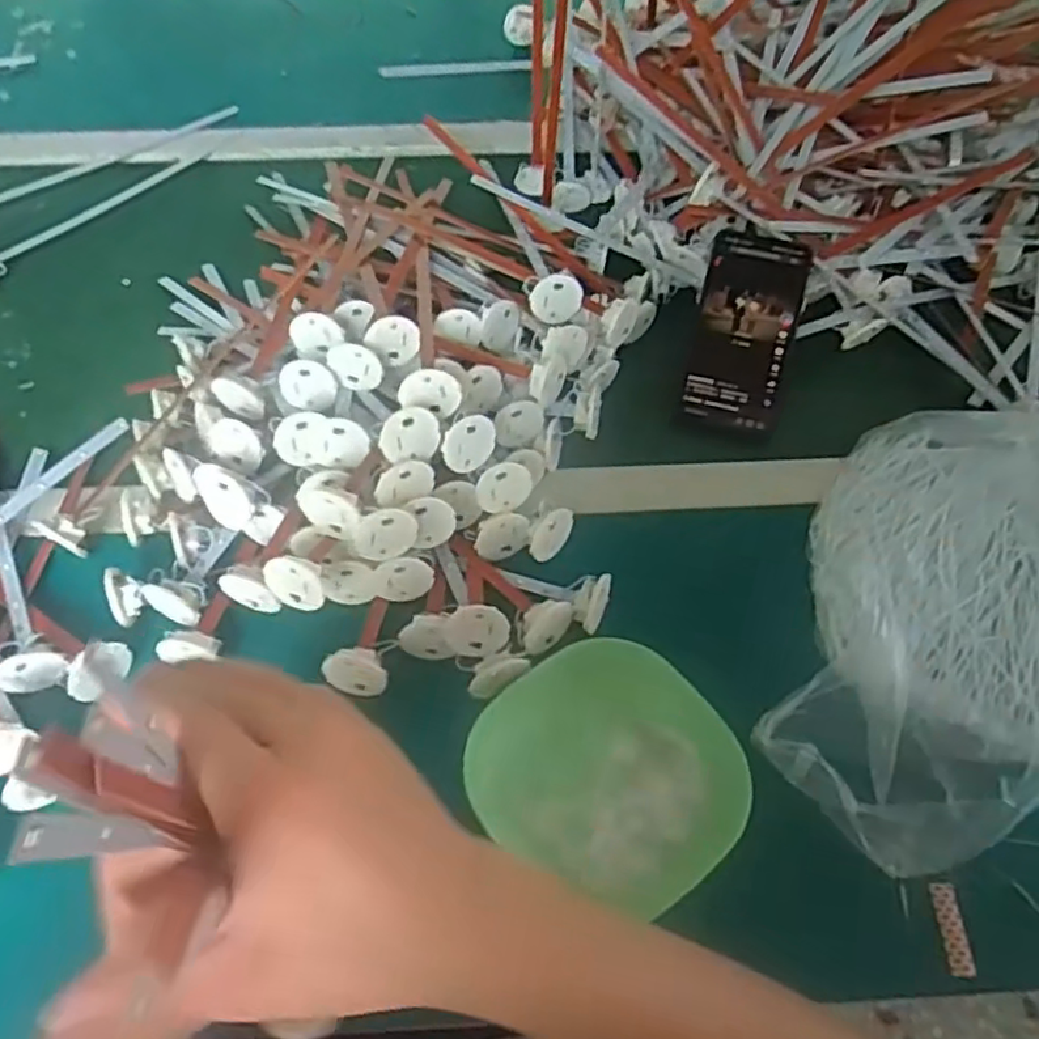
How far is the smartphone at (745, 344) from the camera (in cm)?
63.9
